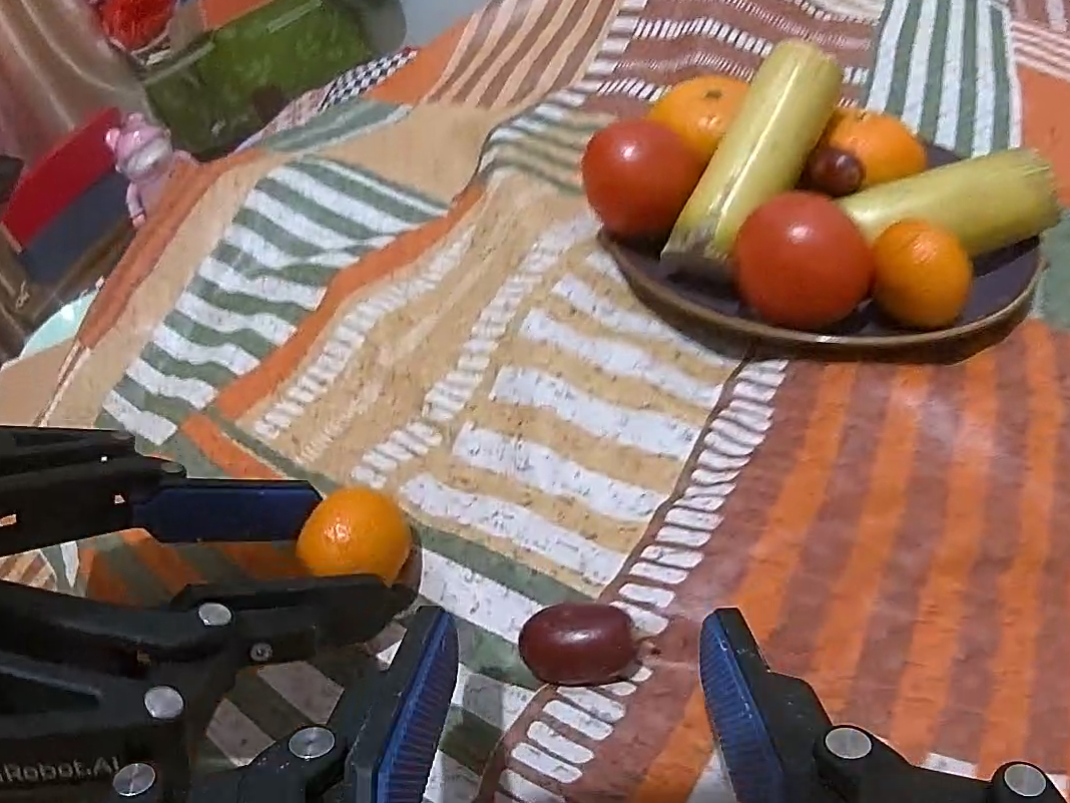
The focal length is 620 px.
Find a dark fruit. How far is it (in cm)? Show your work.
Position in the image: (572, 645)
Endpoints: (518, 645), (637, 645)
Apparent size = 637 - 518 = 119 px
Physical size: about 2.7 cm
Distance from the camera = focal length * physical size / apparent size = 620 * 2.7 / 119 = 14.1 cm
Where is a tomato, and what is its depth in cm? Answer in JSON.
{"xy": [639, 169], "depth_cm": 21.2}
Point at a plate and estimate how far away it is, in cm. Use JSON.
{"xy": [1006, 274], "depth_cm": 18.5}
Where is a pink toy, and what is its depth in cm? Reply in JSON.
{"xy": [143, 151], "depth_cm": 64.8}
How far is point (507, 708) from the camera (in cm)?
14.0
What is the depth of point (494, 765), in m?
0.130
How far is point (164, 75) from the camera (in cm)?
101.2
